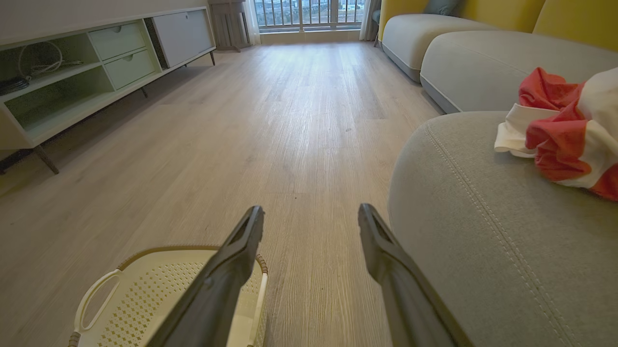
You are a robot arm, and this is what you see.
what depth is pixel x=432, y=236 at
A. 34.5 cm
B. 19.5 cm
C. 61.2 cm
A

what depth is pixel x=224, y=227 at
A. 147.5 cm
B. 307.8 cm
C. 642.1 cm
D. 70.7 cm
D

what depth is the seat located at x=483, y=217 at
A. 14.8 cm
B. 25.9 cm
B

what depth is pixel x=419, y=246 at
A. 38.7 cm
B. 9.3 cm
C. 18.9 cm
A

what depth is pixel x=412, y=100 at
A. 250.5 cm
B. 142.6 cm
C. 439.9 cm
B

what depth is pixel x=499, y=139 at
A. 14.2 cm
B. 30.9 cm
B

